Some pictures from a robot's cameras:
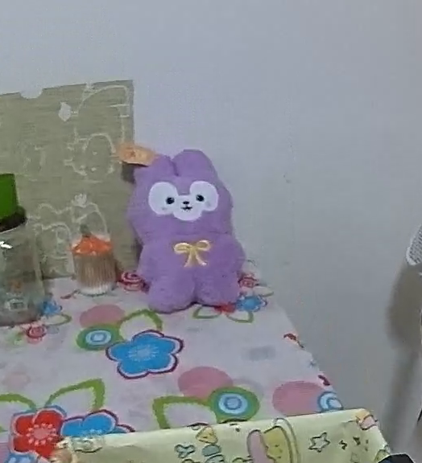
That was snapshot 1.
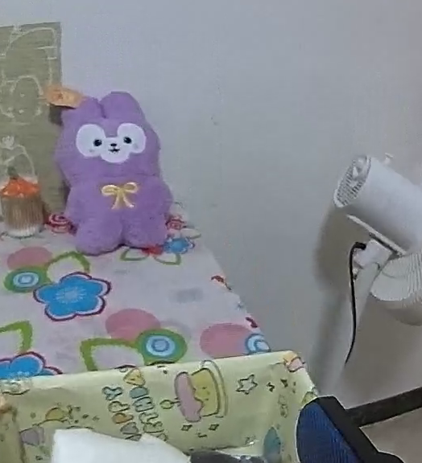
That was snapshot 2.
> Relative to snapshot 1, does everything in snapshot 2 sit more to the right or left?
Left.
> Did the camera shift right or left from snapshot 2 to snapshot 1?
Left.
